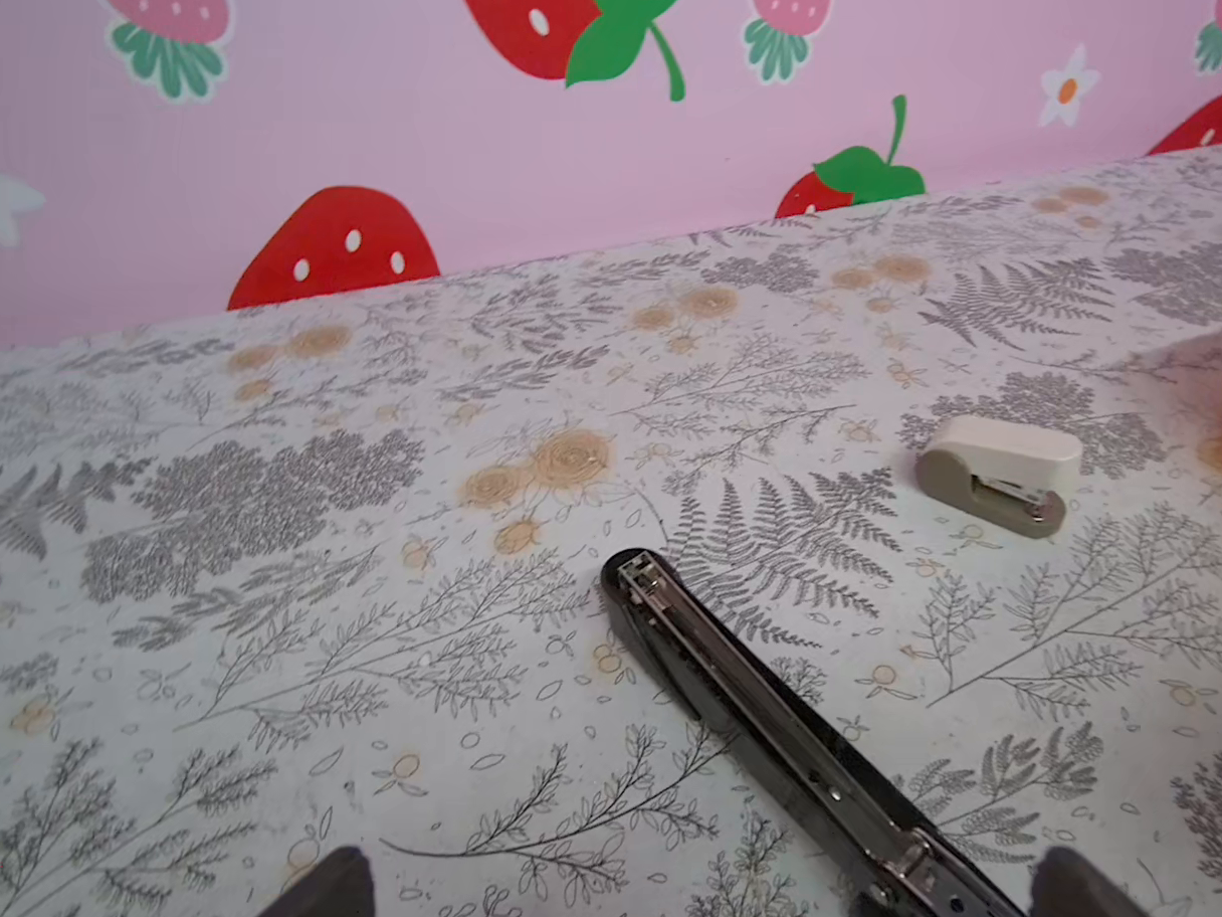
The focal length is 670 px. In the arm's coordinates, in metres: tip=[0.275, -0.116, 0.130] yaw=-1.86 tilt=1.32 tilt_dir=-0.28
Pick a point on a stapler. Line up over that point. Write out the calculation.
Stapler: at (772, 731)
Where the gripper would land: below the picture
Offset right in the picture ≈ 0.018 m
Offset up in the picture ≈ 0.079 m
Picture right, in the arm's axes = (cos(yaw), sin(yaw)) = (cos(-1.86), sin(-1.86)) = (-0.285, -0.958)
Picture up, in the arm's axes = (-sin(yaw), cos(yaw)) = (0.958, -0.285)
Move = offset right × picture right + offset up × picture up = 0.018 × (-0.285, -0.958) + 0.079 × (0.958, -0.285) = (0.071, -0.040) m
New position = tip + move = (0.275, -0.116) + (0.071, -0.040) = (0.346, -0.156) m
Length of the move = √(0.071² + (-0.040)²) = 0.081 m
Lined up to begin with (within 0.02 m)? 0.081 ≥ 0.02, so no
